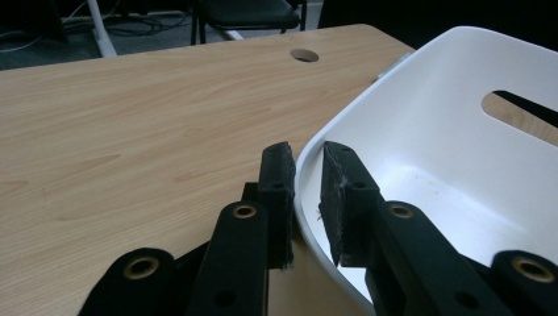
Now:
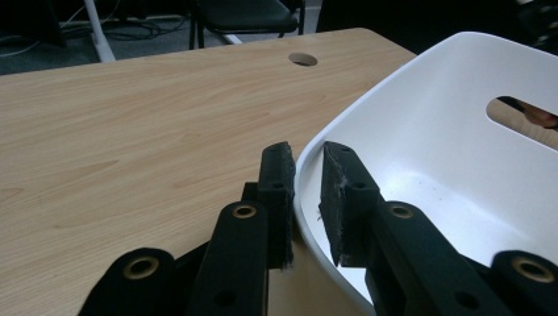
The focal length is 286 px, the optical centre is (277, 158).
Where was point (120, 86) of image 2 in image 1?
[122, 81]
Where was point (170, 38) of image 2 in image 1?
[171, 34]
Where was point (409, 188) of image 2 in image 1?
[406, 183]
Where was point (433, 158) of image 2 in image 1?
[433, 154]
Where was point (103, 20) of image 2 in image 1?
[104, 16]
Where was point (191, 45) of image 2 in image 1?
[192, 41]
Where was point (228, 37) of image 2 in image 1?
[229, 33]
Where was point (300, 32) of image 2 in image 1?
[302, 28]
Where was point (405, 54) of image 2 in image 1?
[407, 50]
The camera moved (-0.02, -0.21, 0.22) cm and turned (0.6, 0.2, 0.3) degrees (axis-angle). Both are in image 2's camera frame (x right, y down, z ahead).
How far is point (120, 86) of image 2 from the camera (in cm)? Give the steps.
Same point in image 1: (122, 81)
Lens distortion: small
Corrected for the turn = (122, 81) rotated by (-0.6, -0.2, -0.3) degrees = (121, 85)
Disparity in x = 121 - 120 = 1 px, too small to triangulate
Depth by eye: about 35.4 cm
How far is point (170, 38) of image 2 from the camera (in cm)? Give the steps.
Same point in image 1: (171, 34)
Lens distortion: small
Corrected for the turn = (171, 34) rotated by (-0.6, -0.2, -0.3) degrees = (170, 38)
Disparity in x = 170 - 170 = 0 px, too small to triangulate
Depth by eye: about 177.1 cm
